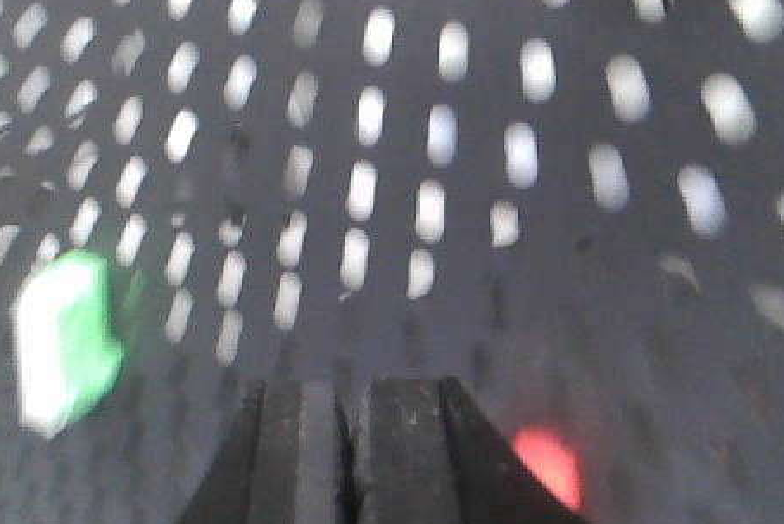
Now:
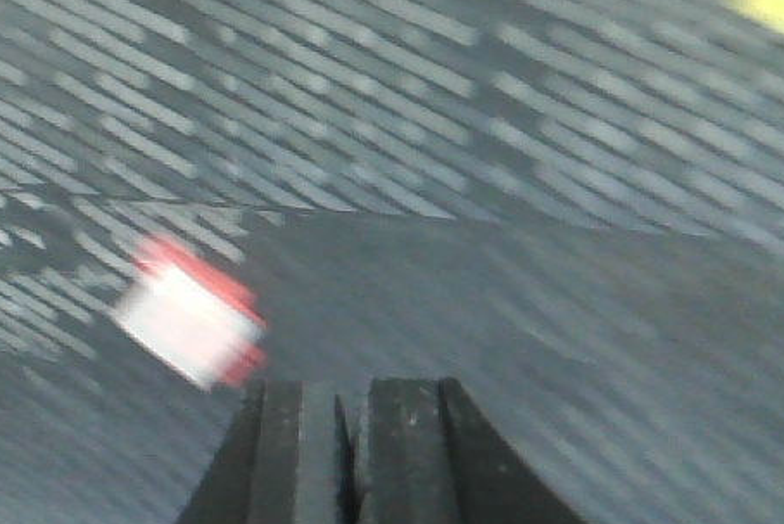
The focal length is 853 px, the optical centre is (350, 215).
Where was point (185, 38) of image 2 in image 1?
[711, 229]
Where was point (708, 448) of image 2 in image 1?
out of view
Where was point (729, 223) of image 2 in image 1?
out of view
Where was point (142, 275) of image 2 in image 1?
out of view
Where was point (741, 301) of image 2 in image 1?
out of view
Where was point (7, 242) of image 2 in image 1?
hidden
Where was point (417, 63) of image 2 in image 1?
out of view
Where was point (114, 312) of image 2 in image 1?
out of view
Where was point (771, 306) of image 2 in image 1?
out of view
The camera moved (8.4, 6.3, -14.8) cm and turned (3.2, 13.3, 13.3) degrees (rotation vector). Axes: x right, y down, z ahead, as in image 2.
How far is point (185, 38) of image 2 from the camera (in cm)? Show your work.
Same point in image 1: (711, 229)
Lens distortion: small
Corrected for the turn = (711, 229) rotated by (-3.2, -13.3, -13.3) degrees = (496, 218)
Disparity in x = 496 − 185 = 311 px
Pixels from centre = 496 − 350 = 146 px
Depth = (focal length × move right − pixels from centre × move ahead) ÷ disparity = (853 × 8.4 − 146 × (-14.8)) ÷ 311 = (7165.2 − (-2160.8)) ÷ 311 = 9326 ÷ 311 = 30.0 cm
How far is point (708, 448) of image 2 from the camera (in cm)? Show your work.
Same point in image 1: out of view, so can't triangulate
Depth ≈ 31.4 cm
